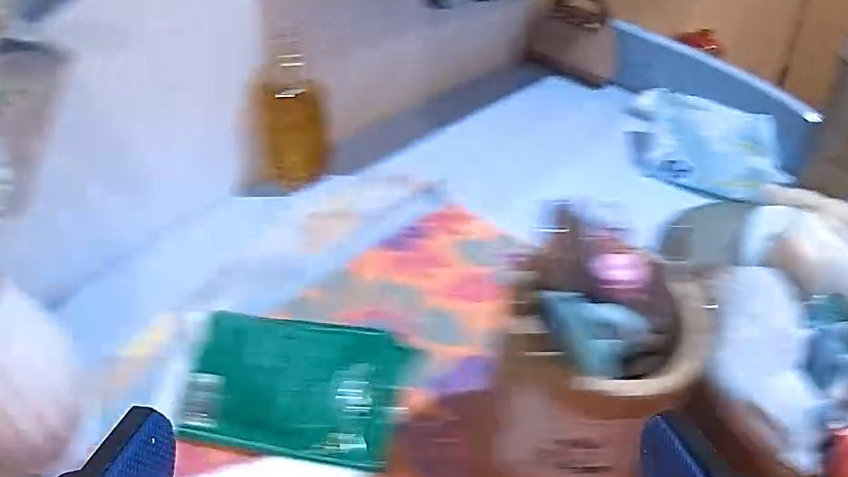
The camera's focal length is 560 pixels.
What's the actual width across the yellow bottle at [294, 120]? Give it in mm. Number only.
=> 53
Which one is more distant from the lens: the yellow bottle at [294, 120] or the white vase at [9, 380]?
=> yellow bottle
